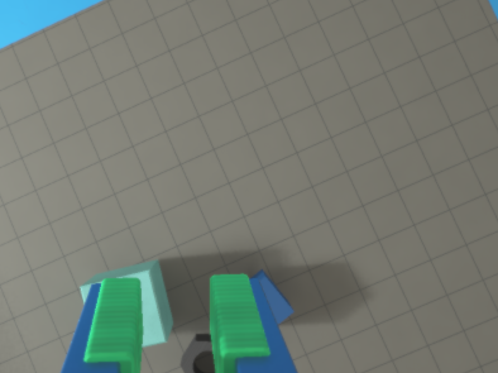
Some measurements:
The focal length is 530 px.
Ignoring sideways offset, the nut at (192, 369) is ahead of the fingertips along the tool axis by twenty-four centimetres.
The left/right displacement of the surface at (38, 239) relative to the tool tip is eleven centimetres to the left.
The distance separating the surface at (215, 234) from the fingertips is thirty-one centimetres.
Relative to the end effector, the nut at (192, 369) falls on the right.
Along the tool axis, the surface at (38, 239) sits beyond the tool tip by thirty centimetres.
To point straight at the nut at (192, 369), the robot's hand shifts in its camera picture down.
